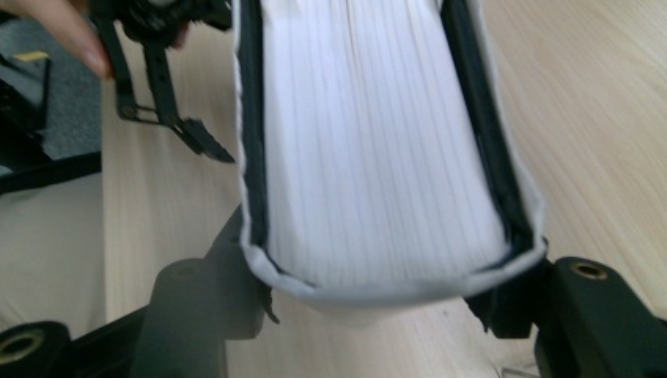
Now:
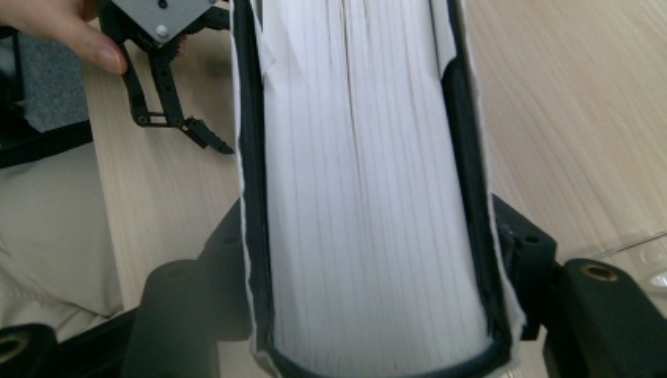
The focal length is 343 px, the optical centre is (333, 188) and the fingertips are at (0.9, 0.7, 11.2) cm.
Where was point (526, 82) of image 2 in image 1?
[544, 139]
